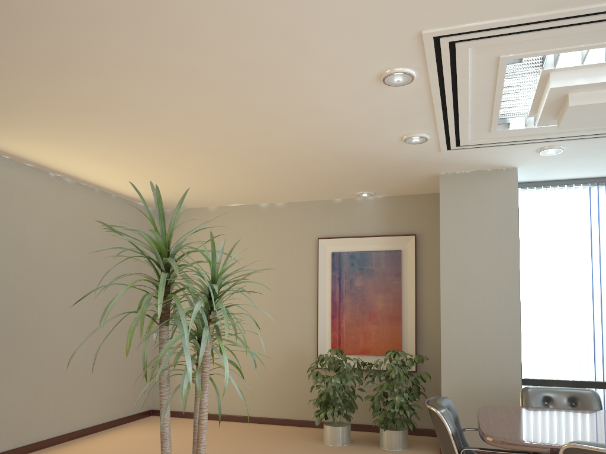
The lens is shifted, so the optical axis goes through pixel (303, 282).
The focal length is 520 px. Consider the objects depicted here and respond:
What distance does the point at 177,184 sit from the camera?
6.31 m

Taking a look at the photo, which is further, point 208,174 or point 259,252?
point 259,252

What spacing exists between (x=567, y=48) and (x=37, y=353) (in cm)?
554

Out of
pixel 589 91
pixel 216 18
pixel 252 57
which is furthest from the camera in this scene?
pixel 589 91

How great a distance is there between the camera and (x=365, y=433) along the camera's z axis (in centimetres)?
656

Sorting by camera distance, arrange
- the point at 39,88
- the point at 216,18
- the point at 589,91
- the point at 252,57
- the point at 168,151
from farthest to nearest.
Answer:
the point at 168,151 > the point at 39,88 > the point at 589,91 > the point at 252,57 > the point at 216,18

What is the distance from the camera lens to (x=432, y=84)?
11.5ft

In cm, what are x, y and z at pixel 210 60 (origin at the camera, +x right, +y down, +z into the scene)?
(-57, -138, 324)

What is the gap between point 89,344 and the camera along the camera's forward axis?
252 inches

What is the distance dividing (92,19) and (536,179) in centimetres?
491

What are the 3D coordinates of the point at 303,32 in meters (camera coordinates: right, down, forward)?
(0.00, -1.40, 2.92)

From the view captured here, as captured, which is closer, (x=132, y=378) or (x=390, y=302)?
(x=390, y=302)

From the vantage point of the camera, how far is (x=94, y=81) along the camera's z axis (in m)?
3.55

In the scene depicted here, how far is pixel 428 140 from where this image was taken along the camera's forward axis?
4.68 m

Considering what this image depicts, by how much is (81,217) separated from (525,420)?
5.29 meters

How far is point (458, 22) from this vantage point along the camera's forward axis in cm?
280

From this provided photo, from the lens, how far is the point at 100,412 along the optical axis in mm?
6578

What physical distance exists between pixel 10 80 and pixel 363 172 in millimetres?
3435

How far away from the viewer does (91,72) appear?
11.2 ft

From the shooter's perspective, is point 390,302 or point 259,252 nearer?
point 390,302

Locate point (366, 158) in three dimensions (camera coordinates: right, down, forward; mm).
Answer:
(627, -1238, 5193)

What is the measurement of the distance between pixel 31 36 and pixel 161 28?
781 millimetres

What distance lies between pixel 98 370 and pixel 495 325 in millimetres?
4750
